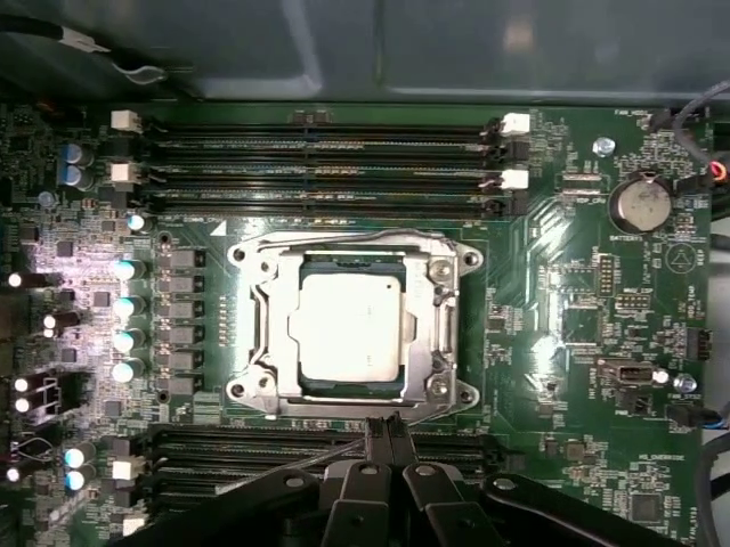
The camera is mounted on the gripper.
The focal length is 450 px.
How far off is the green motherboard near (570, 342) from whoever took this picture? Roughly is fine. 0.18 m
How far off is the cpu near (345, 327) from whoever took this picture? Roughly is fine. 0.18 m
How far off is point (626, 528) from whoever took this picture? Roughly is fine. 0.09 m
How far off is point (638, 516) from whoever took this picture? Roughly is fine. 0.18 m
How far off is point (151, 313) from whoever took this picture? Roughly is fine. 0.19 m
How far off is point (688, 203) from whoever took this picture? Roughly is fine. 0.18 m
